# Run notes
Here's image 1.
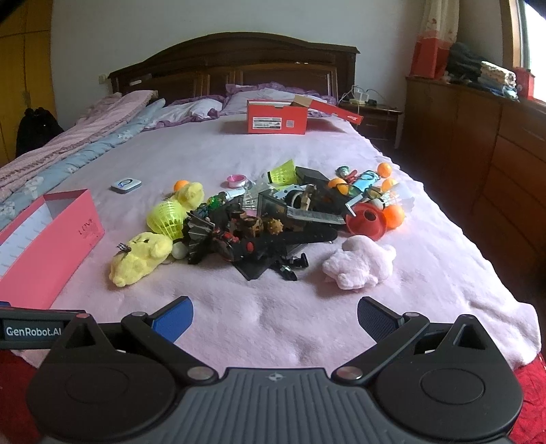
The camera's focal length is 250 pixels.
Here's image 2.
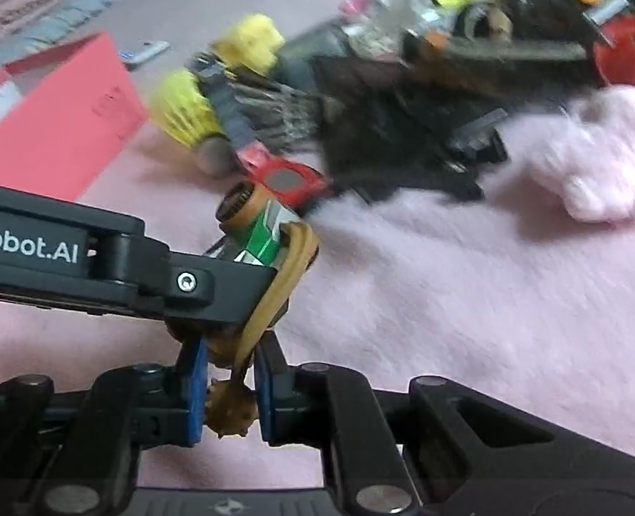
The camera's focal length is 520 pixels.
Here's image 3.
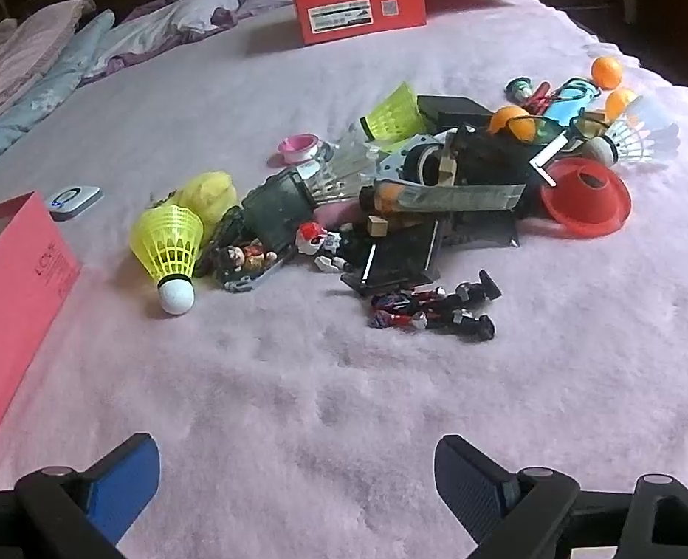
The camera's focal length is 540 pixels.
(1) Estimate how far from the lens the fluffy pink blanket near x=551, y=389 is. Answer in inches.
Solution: 10.8
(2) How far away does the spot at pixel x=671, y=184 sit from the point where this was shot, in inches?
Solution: 15.4
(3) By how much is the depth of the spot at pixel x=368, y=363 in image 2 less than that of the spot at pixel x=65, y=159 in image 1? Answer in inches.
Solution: 24.2
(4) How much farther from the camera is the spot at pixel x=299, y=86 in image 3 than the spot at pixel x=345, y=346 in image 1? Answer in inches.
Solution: 22.1
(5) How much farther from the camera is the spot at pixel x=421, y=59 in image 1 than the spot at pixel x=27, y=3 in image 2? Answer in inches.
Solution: 13.2
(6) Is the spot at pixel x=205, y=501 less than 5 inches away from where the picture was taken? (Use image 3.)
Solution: no
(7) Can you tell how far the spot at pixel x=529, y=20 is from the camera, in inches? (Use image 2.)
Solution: 12.4
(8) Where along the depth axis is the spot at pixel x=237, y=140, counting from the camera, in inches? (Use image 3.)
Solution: 26.6
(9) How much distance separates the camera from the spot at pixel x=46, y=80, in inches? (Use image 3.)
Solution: 55.8
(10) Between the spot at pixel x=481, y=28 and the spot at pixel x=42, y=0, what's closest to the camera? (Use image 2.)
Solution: spot at pixel x=481, y=28
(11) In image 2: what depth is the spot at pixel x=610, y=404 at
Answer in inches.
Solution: 6.5
